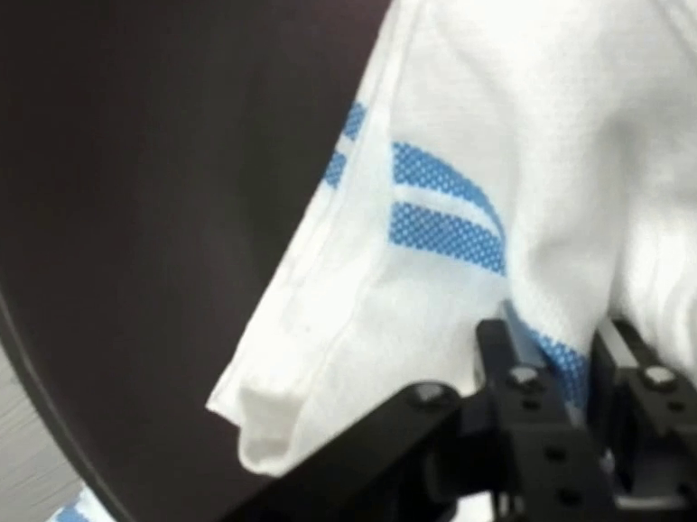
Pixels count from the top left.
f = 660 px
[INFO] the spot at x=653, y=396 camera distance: 4.6 in
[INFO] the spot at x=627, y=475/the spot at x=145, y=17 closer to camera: the spot at x=627, y=475
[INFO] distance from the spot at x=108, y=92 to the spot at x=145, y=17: 0.9 in
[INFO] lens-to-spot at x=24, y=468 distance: 13.3 in
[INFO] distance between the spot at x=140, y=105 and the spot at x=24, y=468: 9.0 in
